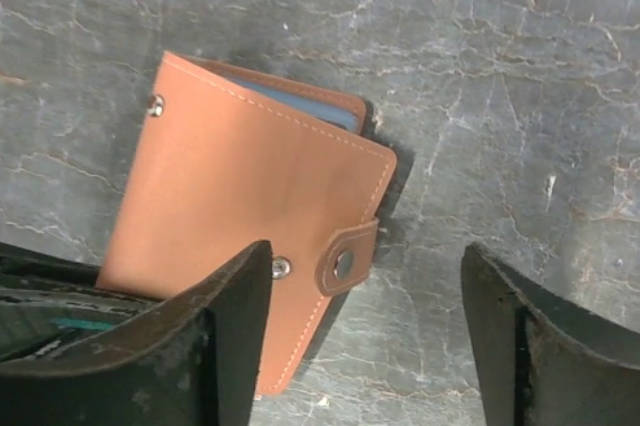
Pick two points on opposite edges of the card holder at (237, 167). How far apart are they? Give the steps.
Real size ≈ 8.4 cm
Edges: (124, 192), (369, 263)
Size in the image = √((369 - 124)² + (263 - 192)²) = 255 px
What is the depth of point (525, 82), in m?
0.176
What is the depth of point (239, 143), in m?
0.149
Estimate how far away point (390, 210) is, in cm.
19.0
